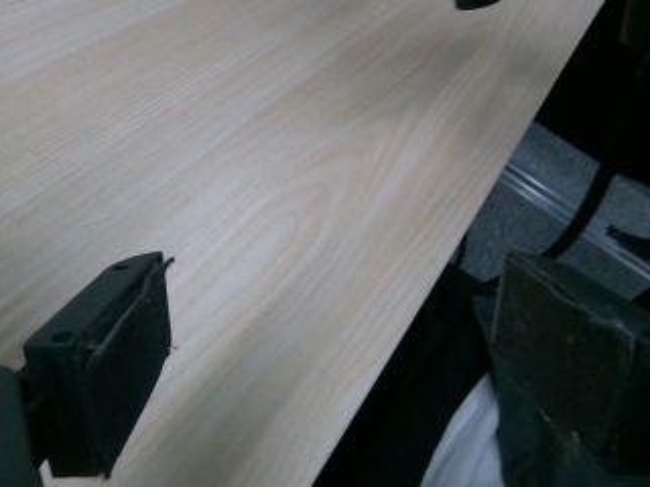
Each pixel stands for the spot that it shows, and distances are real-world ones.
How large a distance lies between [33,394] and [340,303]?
119 millimetres

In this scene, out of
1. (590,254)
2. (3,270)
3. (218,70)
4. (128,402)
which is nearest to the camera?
(128,402)

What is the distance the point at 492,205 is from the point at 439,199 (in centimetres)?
95.8

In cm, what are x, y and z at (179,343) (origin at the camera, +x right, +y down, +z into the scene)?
(-4.9, 3.4, 14.4)

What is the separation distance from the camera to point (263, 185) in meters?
0.19

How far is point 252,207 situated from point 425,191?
0.09 m

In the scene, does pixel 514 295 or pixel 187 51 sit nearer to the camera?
pixel 514 295

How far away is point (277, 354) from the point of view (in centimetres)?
15.3

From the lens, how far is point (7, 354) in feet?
0.42

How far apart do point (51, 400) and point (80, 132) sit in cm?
14.4

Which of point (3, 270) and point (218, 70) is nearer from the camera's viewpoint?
point (3, 270)

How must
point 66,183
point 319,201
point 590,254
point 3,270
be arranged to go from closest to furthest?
point 3,270
point 66,183
point 319,201
point 590,254

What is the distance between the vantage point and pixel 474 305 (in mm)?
279

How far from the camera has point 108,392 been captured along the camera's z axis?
6.8 cm

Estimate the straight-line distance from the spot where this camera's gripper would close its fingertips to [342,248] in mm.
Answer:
70

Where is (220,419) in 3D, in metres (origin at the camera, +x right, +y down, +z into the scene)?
(-0.033, 0.055, 0.137)

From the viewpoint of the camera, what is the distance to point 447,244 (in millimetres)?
201

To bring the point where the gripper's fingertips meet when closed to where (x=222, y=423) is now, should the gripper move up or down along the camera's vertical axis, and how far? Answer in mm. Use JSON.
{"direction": "down", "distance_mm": 49}

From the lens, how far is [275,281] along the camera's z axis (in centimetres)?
16.7

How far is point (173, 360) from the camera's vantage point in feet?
0.46

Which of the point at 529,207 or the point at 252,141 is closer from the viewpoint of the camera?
the point at 252,141

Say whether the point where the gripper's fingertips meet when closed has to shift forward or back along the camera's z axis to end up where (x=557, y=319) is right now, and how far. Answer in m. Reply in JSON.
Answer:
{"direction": "back", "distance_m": 0.035}

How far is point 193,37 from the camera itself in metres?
0.22

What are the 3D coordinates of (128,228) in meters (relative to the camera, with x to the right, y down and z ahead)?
(-0.073, -0.006, 0.159)

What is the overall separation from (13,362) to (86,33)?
0.513 ft

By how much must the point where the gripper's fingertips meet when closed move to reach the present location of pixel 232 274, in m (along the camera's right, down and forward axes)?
(-0.037, 0.004, 0.049)

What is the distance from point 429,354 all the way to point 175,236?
166 millimetres
